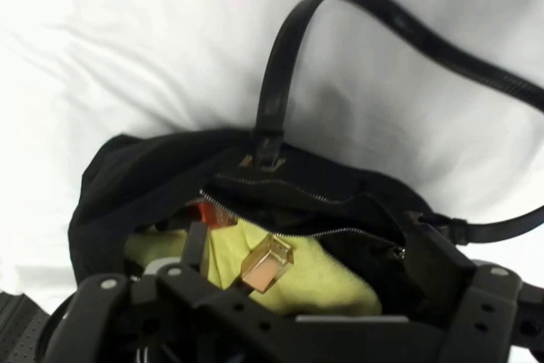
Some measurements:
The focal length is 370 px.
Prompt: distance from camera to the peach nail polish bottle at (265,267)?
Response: About 32.2 centimeters.

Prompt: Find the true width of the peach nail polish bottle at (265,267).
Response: It measures about 3.5 centimeters.

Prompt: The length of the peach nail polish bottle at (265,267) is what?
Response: Best guess, 4.9 centimeters.

